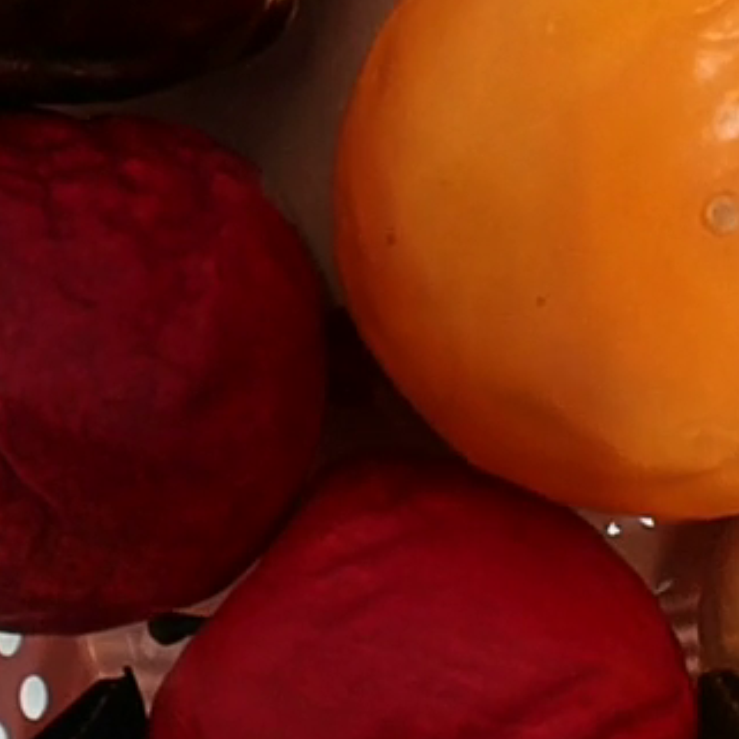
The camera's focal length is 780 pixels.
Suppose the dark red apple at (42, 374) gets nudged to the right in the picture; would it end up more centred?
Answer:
yes
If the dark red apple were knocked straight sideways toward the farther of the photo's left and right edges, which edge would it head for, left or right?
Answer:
right
